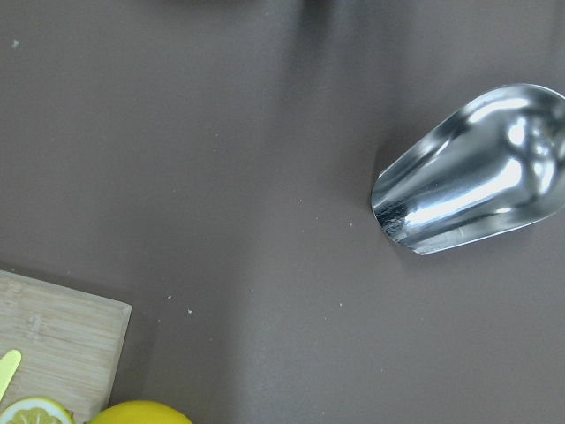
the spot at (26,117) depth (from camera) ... 31.8 cm
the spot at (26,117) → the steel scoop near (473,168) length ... 34.2 cm
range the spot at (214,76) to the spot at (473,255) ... 24.6 cm
